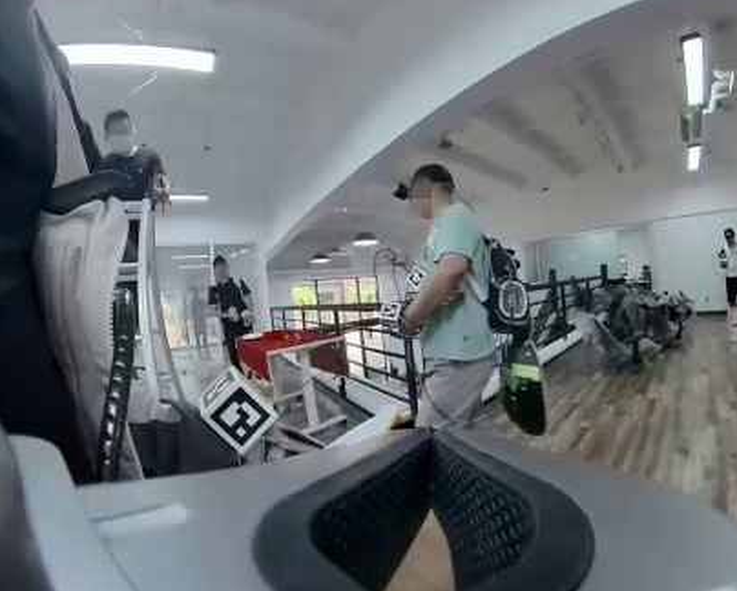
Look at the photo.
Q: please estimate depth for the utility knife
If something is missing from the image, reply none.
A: none
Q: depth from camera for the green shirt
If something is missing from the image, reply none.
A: Around 0.88 m
